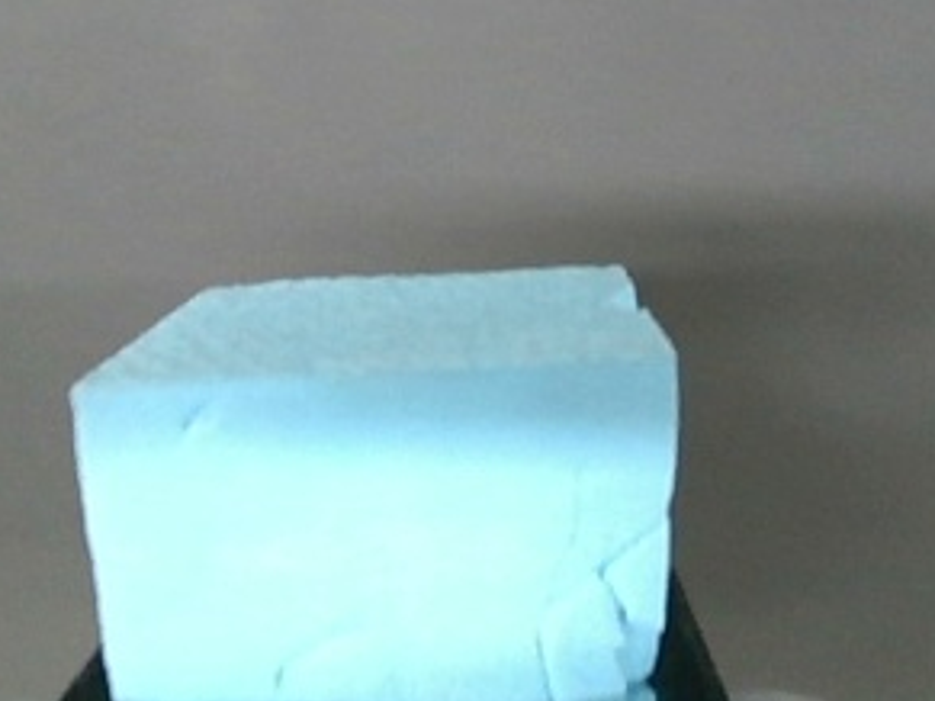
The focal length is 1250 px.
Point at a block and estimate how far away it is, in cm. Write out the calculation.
Location: (380, 496)
Edges: (100, 628), (662, 613)
Span in pixels = sqrt((662 - 100)**2 + (628 - 613)**2) = 562 px
True span ~ 5.6 cm
Distance from the camera = focal length * true span / span in pixels = 1250 * 5.6 / 562 = 12.5 cm
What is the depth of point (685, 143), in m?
0.29
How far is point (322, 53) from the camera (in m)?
0.29
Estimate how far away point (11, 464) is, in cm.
30.9
